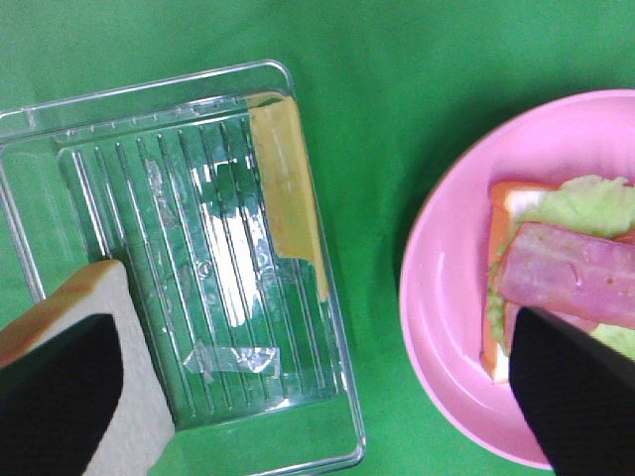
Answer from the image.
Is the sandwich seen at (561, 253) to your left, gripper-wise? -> no
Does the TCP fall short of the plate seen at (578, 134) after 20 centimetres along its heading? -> no
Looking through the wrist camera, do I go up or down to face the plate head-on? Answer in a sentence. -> In the gripper's camera frame, the direction toward the plate is up.
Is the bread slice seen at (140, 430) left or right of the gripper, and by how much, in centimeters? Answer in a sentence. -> The left/right gap between the gripper fingers and the bread slice seen at (140, 430) measures 9 centimetres to the left.
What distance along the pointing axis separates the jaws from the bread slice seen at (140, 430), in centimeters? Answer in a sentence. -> For the fingertips to be even with the bread slice seen at (140, 430), the arm must advance 9 centimetres.
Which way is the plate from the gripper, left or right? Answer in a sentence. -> The lateral correction needed for the plate is to the right.
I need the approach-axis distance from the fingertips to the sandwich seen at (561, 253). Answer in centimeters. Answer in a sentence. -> Projected onto the approach axis, the distance from the fingertips to the sandwich seen at (561, 253) comes to 12 centimetres.
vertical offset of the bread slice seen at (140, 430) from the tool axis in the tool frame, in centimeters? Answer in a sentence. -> The up/down offset of the bread slice seen at (140, 430) from the tool axis, in the tool frame, is 11 centimetres down.
